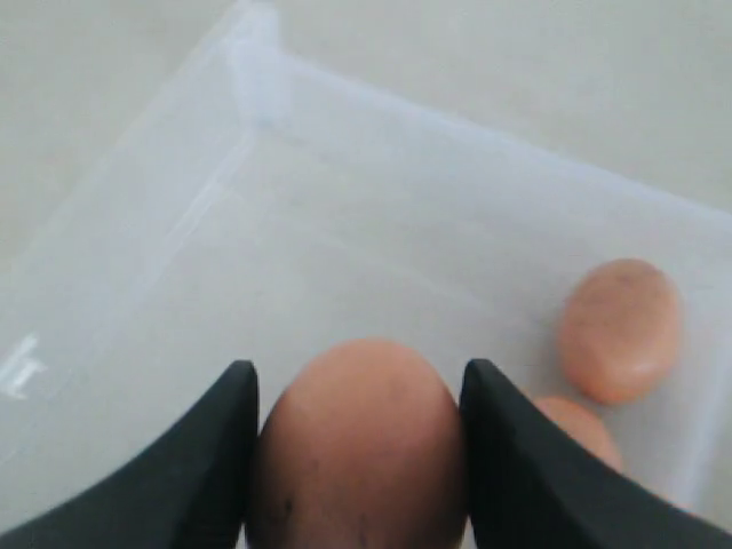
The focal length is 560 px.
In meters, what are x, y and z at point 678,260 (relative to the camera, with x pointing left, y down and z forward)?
(-0.143, 0.005, 0.259)

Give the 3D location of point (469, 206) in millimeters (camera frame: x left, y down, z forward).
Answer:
(-52, -22, 276)

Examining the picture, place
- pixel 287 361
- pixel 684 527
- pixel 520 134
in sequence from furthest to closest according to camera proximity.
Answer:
1. pixel 520 134
2. pixel 287 361
3. pixel 684 527

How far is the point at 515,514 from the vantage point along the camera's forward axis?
0.285 feet

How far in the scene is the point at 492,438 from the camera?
97mm

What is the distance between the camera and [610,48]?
31.6 centimetres

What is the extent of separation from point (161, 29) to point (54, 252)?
15.3cm

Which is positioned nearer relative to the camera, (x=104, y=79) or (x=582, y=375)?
(x=582, y=375)

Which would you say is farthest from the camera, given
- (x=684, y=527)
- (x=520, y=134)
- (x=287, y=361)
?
(x=520, y=134)

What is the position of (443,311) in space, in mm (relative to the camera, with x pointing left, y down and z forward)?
(-36, 28, 254)

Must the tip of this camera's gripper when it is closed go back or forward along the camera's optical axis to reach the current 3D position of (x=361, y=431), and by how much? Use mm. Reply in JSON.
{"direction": "back", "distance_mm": 30}

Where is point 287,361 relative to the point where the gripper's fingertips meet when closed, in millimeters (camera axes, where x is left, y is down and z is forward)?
(33, 17, 128)

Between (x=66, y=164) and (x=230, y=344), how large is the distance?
142 millimetres

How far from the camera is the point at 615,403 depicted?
7.97 inches

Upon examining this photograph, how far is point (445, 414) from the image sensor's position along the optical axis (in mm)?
99

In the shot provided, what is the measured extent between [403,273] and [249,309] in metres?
0.073

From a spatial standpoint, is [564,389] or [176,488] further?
[564,389]

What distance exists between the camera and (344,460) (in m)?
0.088

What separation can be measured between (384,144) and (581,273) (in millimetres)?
117

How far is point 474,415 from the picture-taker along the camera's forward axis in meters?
0.107

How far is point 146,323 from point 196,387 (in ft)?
0.132

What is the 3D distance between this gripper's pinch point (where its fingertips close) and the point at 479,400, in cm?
2.7

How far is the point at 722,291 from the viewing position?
252 mm

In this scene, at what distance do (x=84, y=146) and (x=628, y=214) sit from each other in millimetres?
283

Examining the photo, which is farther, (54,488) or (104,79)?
(104,79)

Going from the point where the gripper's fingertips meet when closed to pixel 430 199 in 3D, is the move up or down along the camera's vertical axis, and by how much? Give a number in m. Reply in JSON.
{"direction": "up", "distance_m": 0.057}

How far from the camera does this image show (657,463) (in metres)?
0.222
